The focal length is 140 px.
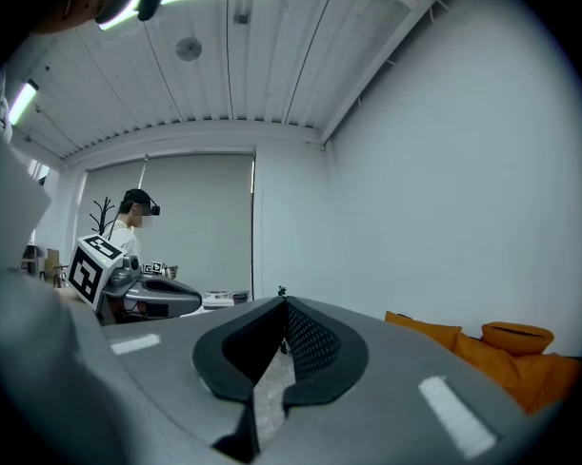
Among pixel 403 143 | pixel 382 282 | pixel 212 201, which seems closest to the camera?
pixel 403 143

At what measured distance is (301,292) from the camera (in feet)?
5.871

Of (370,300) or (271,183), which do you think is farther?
(271,183)

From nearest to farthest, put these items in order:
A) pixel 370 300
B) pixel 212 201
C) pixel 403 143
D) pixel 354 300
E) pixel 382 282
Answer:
pixel 403 143 < pixel 382 282 < pixel 370 300 < pixel 354 300 < pixel 212 201

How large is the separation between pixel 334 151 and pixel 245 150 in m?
1.323

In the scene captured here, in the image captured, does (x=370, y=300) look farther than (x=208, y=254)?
No

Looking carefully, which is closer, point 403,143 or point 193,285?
point 403,143

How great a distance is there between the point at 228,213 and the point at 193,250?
688 millimetres

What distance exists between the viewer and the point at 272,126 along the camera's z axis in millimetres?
1786

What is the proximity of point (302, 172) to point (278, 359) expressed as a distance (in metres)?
2.420

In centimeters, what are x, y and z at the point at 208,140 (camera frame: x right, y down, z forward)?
(-121.3, -136.0, 170.9)

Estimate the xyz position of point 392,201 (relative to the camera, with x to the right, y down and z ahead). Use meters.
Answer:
(0.885, -0.269, 1.085)

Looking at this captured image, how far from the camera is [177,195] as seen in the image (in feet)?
5.548

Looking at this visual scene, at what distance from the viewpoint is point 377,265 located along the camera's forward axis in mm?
1270

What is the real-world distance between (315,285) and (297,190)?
4.277ft

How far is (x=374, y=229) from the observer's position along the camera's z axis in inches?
51.66

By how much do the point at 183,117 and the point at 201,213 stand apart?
1474mm

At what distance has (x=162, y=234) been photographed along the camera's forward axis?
1603 mm

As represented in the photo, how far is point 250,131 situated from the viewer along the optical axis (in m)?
1.708

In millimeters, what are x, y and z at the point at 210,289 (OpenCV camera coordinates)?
(-1077, 769, 1692)

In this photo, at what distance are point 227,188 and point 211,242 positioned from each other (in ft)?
2.506

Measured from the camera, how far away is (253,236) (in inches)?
67.60

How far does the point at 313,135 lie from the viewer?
1.935 metres
